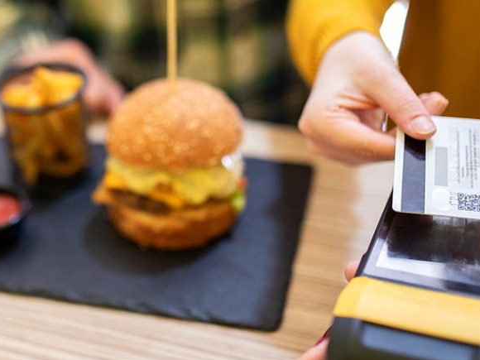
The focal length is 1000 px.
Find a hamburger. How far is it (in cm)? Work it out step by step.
Pixel: (173, 165)
Edges: (163, 248), (183, 79)
Size in pixels = √((183 - 163)² + (248 - 79)²) = 170 px
Real size ≈ 13.1 cm
Distance = focal length · real size / size in pixels = 1000 · 13.1 / 170 = 77.1 cm
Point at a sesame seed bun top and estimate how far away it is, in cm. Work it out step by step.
Pixel: (174, 126)
Edges: (108, 131), (242, 121)
Size in pixels = √((242 - 108)² + (131 - 121)²) = 134 px
Real size ≈ 10.3 cm
Distance = focal length · real size / size in pixels = 1000 · 10.3 / 134 = 76.9 cm
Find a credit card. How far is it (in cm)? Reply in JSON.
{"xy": [447, 170], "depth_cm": 52.6}
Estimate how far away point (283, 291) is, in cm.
71.0
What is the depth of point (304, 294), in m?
0.70
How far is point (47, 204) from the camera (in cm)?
80.7
